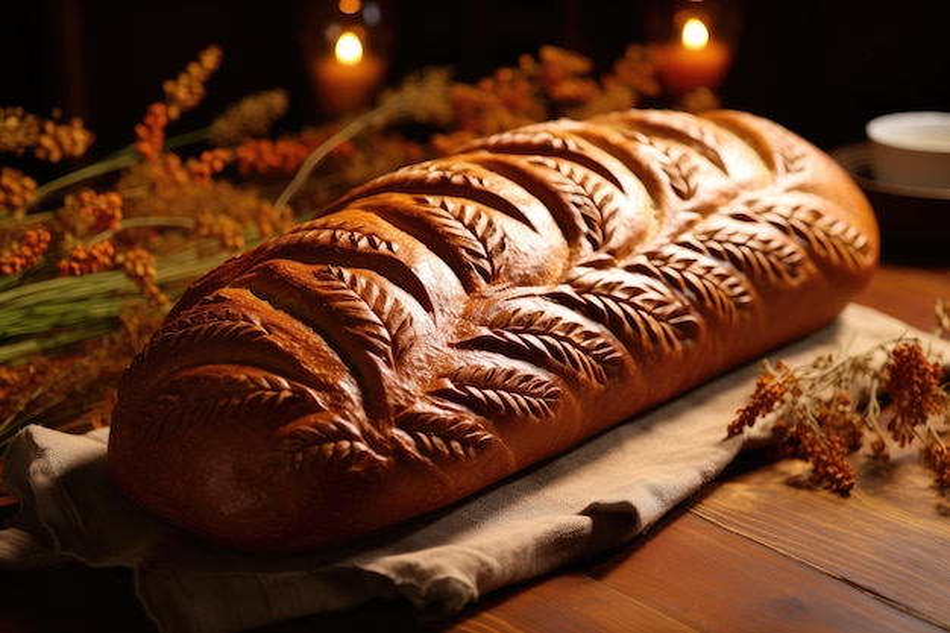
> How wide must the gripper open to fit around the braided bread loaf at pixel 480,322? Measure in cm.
12.3
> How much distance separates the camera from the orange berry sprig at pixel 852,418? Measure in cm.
78.0
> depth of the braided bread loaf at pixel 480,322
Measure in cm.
73.3
